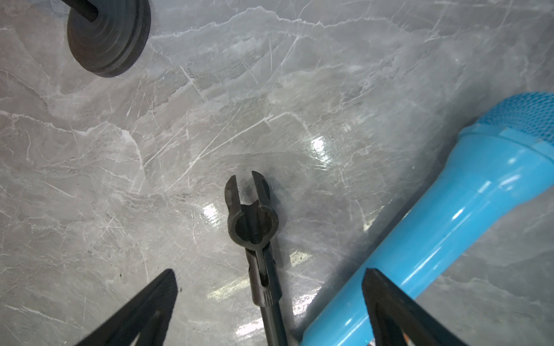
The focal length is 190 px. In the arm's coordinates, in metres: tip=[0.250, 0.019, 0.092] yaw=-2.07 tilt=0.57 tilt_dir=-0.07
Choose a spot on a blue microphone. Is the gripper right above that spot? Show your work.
Blue microphone: pixel (497, 172)
Spot straight below the gripper: (296, 234)
Offset right in the image ≈ 0.117 m
Offset up in the image ≈ 0.051 m
Image right, in the arm's axes = (cos(yaw), sin(yaw)) = (cos(-2.07), sin(-2.07)) = (-0.479, -0.878)
Image up, in the arm's axes = (-sin(yaw), cos(yaw)) = (0.878, -0.479)
Move = offset right × image right + offset up × image up = 0.117 × (-0.479, -0.878) + 0.051 × (0.878, -0.479) = (-0.011, -0.127) m
Target = tip + move = (0.250, 0.019) + (-0.011, -0.127) = (0.239, -0.108) m
Distance to move = √((-0.011)² + (-0.127)²) = 0.127 m
Lined up (within 0.02 m)? 0.127 ≥ 0.02, so no
